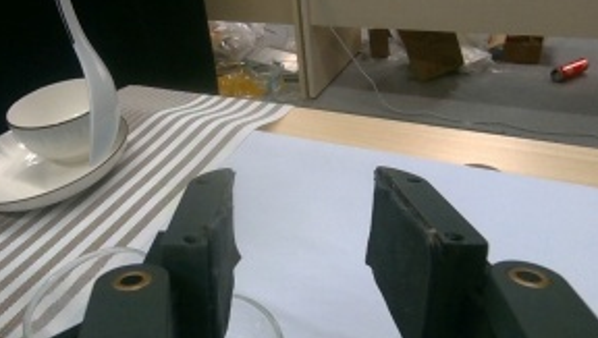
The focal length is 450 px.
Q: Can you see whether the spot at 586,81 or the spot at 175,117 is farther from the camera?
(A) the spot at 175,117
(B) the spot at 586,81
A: B
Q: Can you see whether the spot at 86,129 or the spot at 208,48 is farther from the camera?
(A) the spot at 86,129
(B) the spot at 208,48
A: B
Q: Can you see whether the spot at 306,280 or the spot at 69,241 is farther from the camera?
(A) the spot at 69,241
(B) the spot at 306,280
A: A
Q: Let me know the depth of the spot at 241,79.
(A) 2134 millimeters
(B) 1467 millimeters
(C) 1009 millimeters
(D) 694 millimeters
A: A
